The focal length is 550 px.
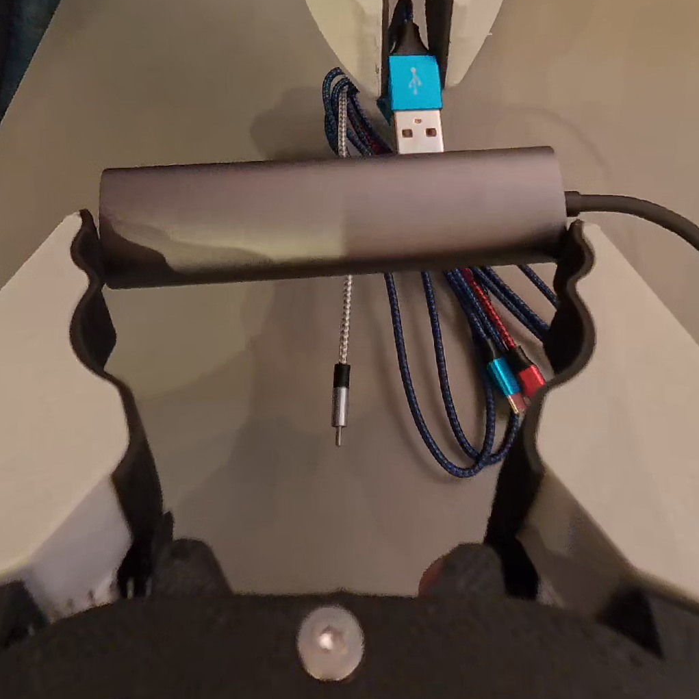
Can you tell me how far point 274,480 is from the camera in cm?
22.1

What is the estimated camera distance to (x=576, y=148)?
265 mm

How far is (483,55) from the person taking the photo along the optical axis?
279mm

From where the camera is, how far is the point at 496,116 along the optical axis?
269 mm

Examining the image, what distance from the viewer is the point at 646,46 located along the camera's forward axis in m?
0.284

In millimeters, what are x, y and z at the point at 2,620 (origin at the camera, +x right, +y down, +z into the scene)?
(-34, 26, 58)

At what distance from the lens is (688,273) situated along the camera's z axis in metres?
0.249

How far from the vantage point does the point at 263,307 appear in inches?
9.41

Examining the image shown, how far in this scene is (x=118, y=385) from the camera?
0.081 meters

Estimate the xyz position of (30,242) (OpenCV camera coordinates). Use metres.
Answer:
(-0.148, -0.053, 0.243)

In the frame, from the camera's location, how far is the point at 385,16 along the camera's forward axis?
0.118m

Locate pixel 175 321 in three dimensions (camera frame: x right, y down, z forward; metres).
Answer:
(-0.076, -0.016, 0.236)
